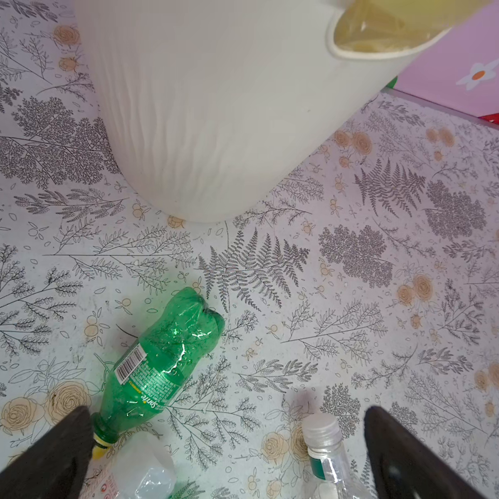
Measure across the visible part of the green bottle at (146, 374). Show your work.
True span ≈ 5.7 cm
Edge pixels: (123, 355), (172, 397)
Span in pixels = √((172 − 123)² + (397 − 355)²) = 65 px
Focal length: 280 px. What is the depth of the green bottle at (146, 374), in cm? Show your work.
Depth = focal length × true span ÷ span in pixels = 280 × 5.7 ÷ 65 = 24.6 cm
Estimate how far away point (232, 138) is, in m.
0.183
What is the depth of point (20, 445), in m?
0.254
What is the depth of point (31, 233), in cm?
29.3
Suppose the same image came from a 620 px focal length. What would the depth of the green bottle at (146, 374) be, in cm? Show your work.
Depth = focal length × true span ÷ span in pixels = 620 × 5.7 ÷ 65 = 54.4 cm
